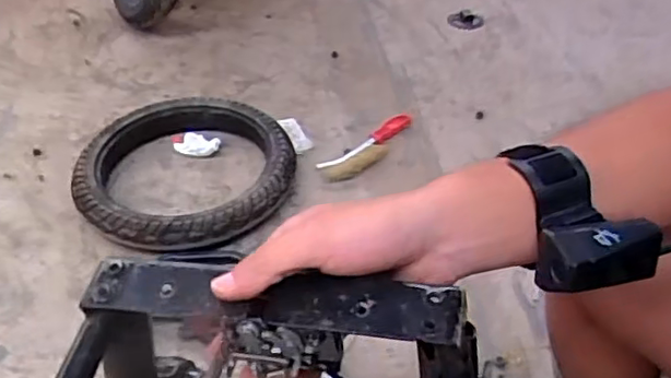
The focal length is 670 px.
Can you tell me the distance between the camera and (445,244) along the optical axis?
0.360 m

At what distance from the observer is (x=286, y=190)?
108.6 cm

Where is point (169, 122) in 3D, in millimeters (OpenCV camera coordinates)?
(-300, -120, 1214)

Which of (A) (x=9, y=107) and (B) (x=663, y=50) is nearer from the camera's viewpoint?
(A) (x=9, y=107)

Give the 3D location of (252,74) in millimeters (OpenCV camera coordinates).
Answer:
(-173, -239, 1403)

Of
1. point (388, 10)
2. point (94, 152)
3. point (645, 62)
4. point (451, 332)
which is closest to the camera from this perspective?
point (451, 332)

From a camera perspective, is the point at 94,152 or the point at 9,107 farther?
the point at 9,107

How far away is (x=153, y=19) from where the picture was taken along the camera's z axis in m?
1.478

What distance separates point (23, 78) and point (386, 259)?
4.113 feet

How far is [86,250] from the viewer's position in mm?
1024

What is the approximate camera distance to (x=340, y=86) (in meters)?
1.378

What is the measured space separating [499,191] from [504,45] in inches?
48.84

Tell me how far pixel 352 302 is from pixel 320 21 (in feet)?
4.383

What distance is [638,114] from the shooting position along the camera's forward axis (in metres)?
0.417

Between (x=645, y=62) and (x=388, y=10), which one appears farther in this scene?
(x=388, y=10)

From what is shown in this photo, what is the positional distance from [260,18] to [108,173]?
24.86 inches

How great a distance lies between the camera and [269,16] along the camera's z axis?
1.612 meters

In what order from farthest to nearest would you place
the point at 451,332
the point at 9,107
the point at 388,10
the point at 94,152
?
1. the point at 388,10
2. the point at 9,107
3. the point at 94,152
4. the point at 451,332

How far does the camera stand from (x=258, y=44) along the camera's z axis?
1526 mm

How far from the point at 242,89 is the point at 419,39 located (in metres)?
0.445

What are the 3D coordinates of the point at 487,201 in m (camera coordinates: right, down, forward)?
(0.083, 0.007, 0.366)

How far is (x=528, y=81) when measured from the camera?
139.6 cm

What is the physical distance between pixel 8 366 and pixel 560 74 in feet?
3.764
